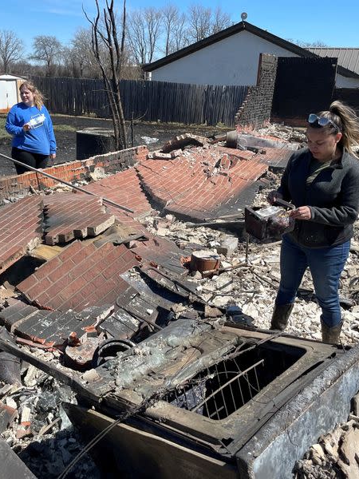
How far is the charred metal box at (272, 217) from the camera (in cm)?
292.8
